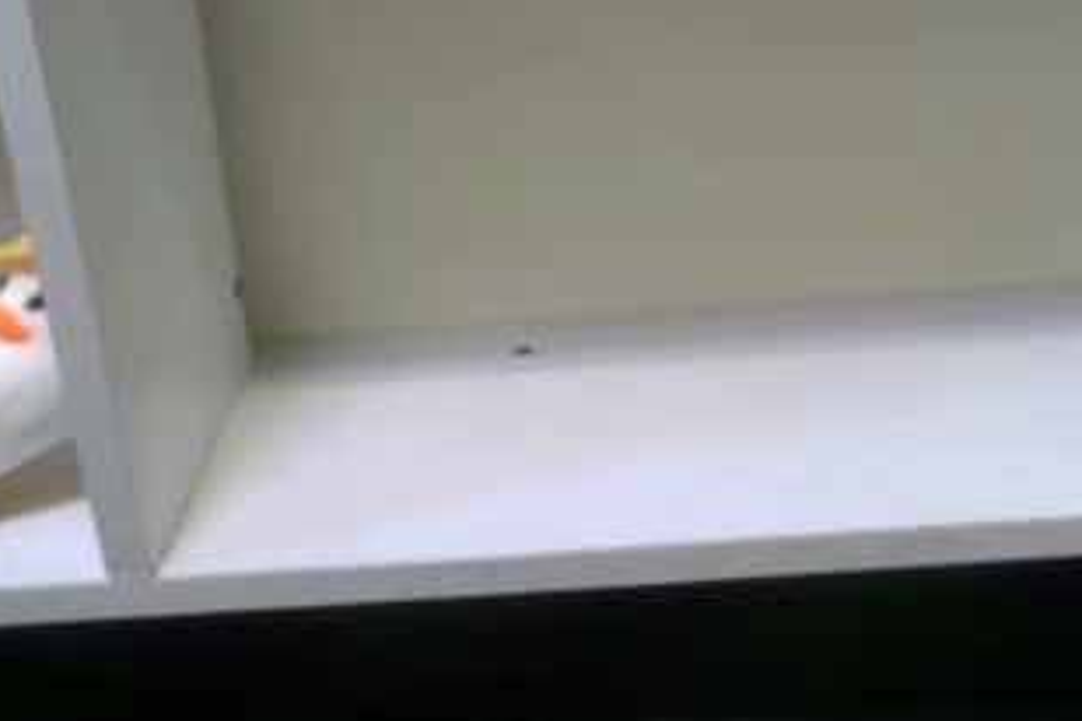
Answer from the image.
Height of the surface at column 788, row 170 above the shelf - 5.6cm
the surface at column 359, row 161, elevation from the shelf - 7.1cm
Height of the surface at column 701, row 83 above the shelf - 9.2cm
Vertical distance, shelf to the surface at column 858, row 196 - 4.4cm
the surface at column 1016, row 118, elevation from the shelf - 7.1cm
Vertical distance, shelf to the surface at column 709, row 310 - 0.0cm
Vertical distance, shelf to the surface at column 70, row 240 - 9.5cm
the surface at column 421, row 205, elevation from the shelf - 5.2cm
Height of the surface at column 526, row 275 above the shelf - 2.0cm
